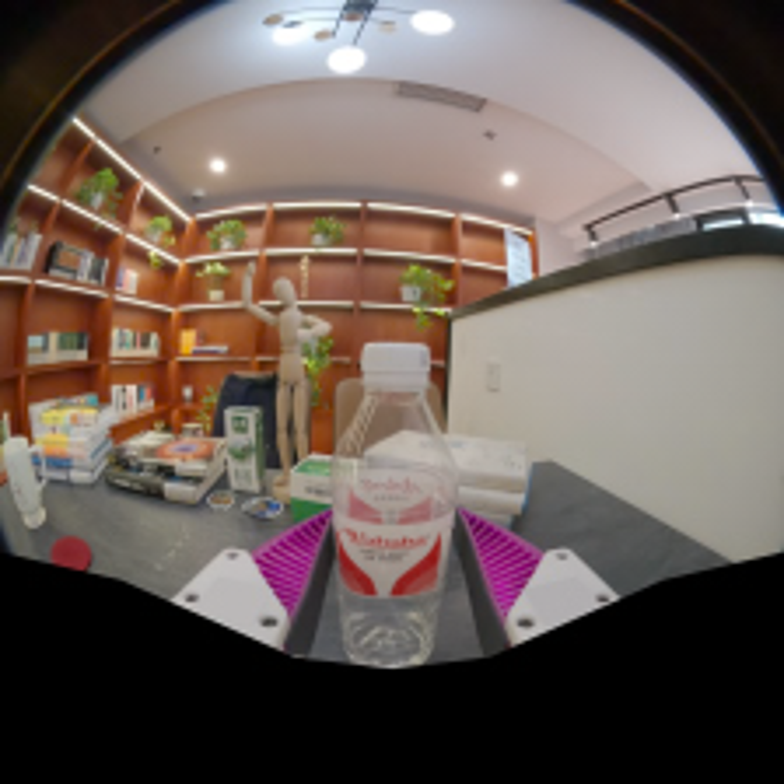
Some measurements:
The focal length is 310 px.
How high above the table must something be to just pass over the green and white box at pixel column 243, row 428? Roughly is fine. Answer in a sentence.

The top of the green and white box at pixel column 243, row 428 is 12 centimetres above the table.

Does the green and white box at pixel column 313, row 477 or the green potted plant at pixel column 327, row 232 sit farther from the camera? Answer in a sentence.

Looking at the green and white box at pixel column 313, row 477 and the green potted plant at pixel column 327, row 232, the one further back is the green potted plant.

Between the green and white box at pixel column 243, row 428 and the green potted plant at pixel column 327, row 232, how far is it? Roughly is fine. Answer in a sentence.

distance from the green potted plant at pixel column 327, row 232 to the green and white box at pixel column 243, row 428 is roughly 215 centimetres

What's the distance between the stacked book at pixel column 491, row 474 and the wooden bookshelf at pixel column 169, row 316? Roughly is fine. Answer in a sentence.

The Euclidean distance from the stacked book at pixel column 491, row 474 to the wooden bookshelf at pixel column 169, row 316 measures 290 centimetres.

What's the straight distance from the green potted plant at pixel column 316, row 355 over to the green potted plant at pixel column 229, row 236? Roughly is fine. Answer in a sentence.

The direct distance between the green potted plant at pixel column 316, row 355 and the green potted plant at pixel column 229, row 236 works out to 129 centimetres.

